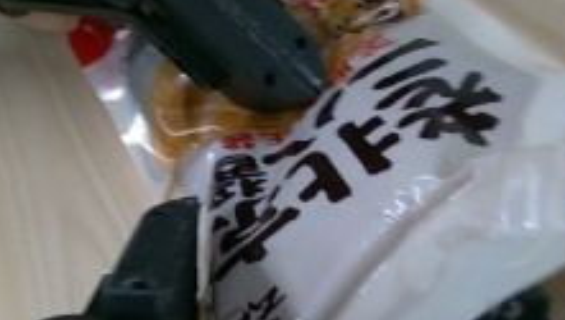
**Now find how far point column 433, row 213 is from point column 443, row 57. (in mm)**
roughly 33 millimetres

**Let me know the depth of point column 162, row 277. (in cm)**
Estimated at 6.9 centimetres.

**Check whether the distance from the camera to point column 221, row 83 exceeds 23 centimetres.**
no

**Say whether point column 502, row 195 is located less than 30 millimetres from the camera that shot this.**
no

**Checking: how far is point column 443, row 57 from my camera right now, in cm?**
I'd say 9.3 centimetres.

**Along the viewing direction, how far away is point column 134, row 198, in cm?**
The depth is 15.4 centimetres.

